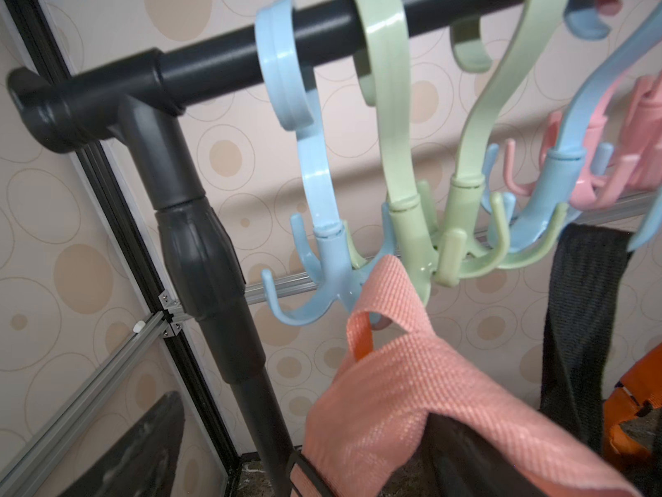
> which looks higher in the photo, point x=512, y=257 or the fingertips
In the photo, point x=512, y=257 appears higher than the fingertips.
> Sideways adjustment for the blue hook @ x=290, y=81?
It comes to 0.003m to the left.
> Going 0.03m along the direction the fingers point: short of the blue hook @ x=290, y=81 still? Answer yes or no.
Yes.
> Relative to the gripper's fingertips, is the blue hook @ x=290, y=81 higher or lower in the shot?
The blue hook @ x=290, y=81 is higher in the shot.
